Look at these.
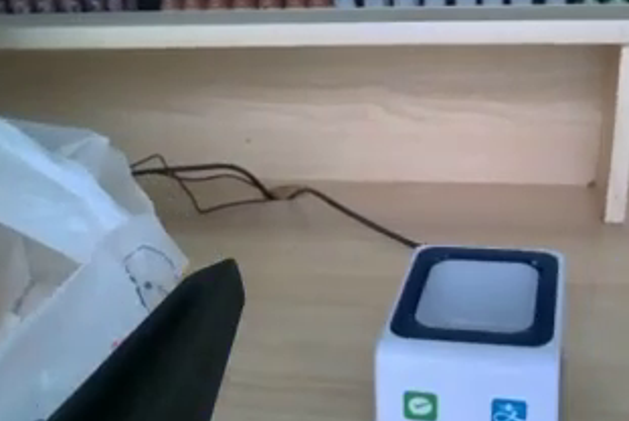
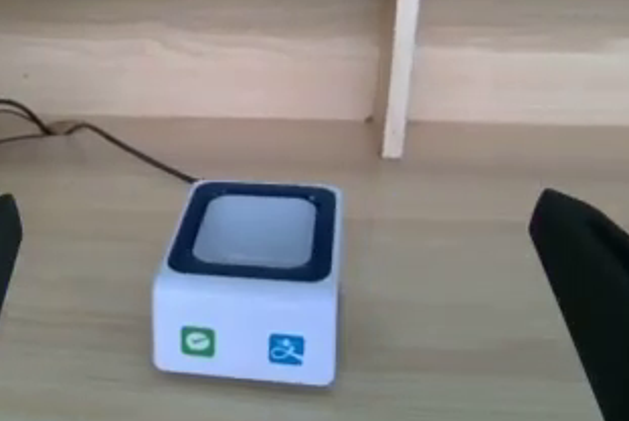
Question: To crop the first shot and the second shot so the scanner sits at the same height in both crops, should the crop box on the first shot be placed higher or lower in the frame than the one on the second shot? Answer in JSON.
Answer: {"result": "lower"}

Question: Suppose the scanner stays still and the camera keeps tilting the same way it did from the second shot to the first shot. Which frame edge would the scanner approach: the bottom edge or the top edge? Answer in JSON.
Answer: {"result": "the bottom edge"}

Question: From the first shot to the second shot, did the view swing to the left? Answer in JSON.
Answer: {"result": "no"}

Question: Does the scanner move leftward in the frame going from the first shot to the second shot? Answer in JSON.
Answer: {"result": "yes"}

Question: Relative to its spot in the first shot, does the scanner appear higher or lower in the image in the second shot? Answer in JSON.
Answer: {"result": "higher"}

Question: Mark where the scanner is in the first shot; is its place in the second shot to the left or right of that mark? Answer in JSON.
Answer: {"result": "left"}

